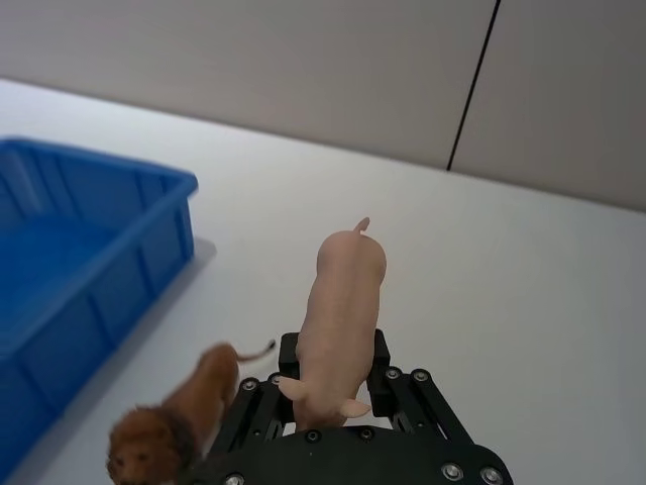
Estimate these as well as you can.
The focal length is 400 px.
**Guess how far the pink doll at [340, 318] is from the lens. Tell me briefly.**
The range from the camera to the pink doll at [340, 318] is 0.150 m.

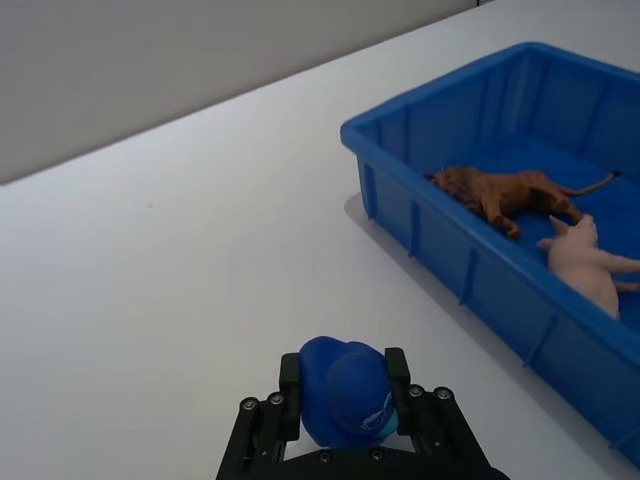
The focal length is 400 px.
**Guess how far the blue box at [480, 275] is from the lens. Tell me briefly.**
The range from the camera to the blue box at [480, 275] is 0.194 m.

